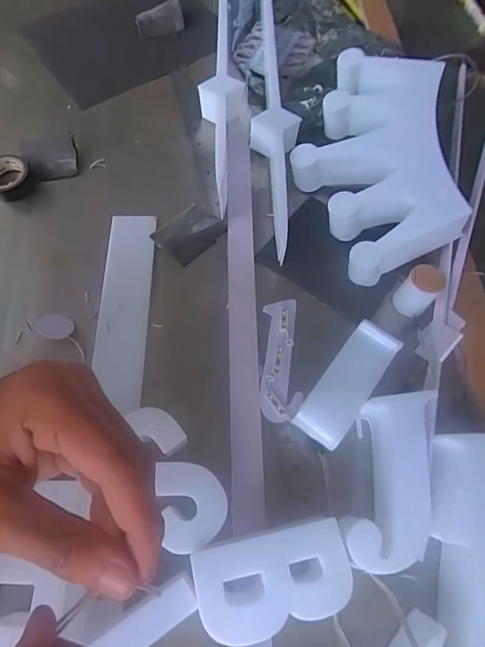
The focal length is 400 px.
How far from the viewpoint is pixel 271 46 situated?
0.592 meters

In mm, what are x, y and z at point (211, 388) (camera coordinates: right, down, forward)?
(-31, 65, 394)

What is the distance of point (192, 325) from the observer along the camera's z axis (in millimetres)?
409

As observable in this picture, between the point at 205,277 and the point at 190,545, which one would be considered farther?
the point at 205,277

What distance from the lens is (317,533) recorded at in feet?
0.964

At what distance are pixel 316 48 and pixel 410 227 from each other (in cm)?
37.0

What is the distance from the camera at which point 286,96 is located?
53.4 cm

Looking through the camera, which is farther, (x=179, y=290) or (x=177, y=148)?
(x=177, y=148)

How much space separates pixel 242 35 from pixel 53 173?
352 mm

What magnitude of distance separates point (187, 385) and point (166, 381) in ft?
0.071

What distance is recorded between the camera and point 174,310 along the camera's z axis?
1.352ft

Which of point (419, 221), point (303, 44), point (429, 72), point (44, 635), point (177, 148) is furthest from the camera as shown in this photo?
point (303, 44)

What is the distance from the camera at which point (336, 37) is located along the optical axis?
2.001ft

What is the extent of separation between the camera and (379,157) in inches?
17.38

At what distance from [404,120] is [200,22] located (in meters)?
0.389

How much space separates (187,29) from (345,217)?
432 millimetres

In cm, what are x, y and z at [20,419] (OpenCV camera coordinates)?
(-8.0, 3.4, 13.9)

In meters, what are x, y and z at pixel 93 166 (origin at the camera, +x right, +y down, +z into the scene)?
(-0.189, -0.198, 0.494)

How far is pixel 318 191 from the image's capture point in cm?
48.5

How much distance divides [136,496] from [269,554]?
184mm

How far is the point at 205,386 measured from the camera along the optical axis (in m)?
0.395

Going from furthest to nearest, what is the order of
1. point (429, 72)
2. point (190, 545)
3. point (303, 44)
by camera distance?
point (303, 44) > point (429, 72) > point (190, 545)

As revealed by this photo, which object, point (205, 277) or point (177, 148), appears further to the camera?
point (177, 148)
